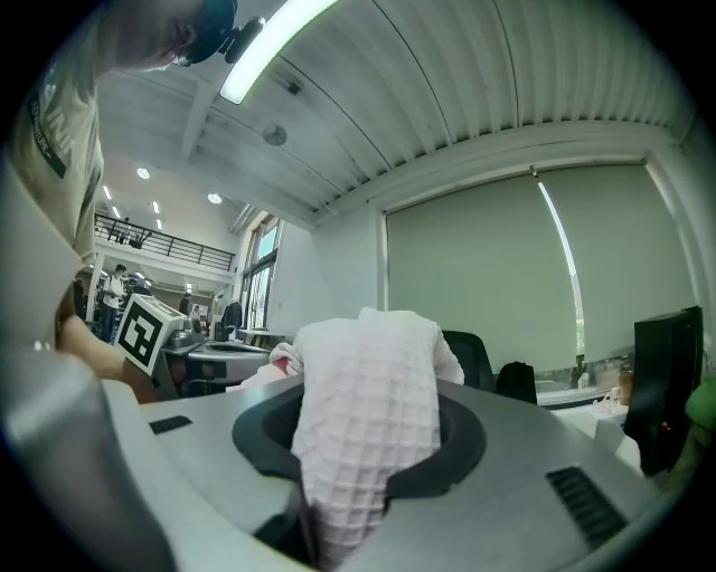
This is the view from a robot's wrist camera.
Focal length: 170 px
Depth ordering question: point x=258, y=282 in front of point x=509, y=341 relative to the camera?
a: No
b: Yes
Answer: a
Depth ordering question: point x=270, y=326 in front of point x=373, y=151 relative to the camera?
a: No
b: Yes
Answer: a
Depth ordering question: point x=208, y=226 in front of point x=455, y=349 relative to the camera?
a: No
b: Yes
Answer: a
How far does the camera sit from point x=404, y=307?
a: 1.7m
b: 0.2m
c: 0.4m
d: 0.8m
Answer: a
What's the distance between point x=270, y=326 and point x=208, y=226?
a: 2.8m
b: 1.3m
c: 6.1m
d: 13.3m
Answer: c
